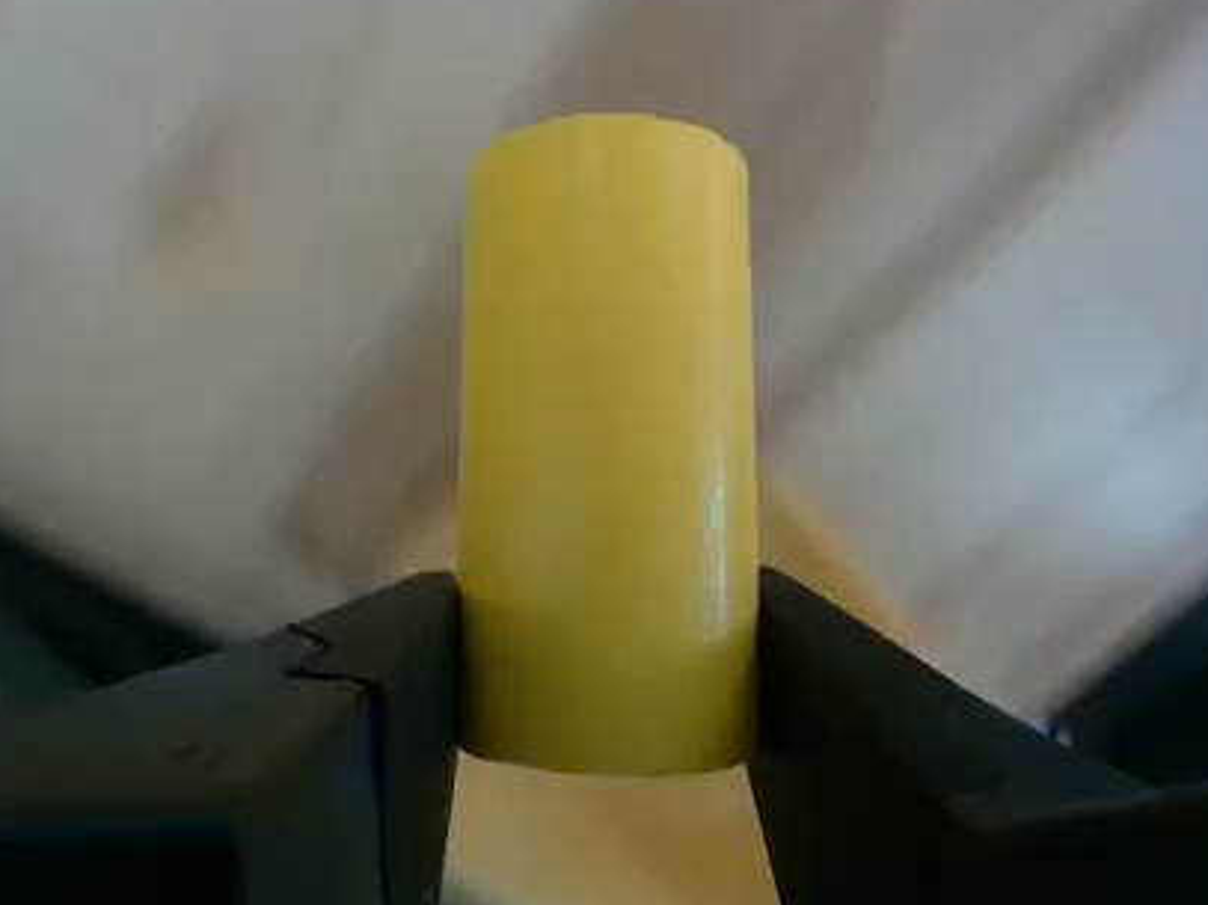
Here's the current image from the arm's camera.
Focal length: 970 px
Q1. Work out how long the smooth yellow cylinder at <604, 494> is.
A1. 6.1 cm

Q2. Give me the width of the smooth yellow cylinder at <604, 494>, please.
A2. 2.8 cm

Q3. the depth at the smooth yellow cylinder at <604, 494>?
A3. 8.8 cm

